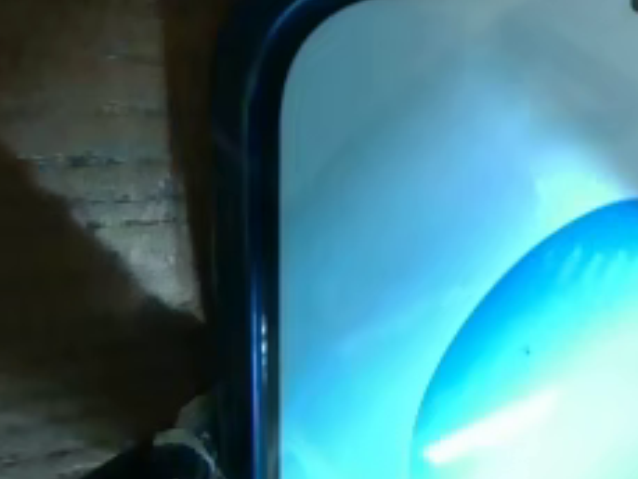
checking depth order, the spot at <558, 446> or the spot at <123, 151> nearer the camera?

The spot at <123, 151>

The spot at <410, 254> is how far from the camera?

3.5 inches

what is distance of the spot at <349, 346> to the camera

3.6 inches

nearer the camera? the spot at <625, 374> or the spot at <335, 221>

The spot at <335, 221>

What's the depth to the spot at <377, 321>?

3.5 inches

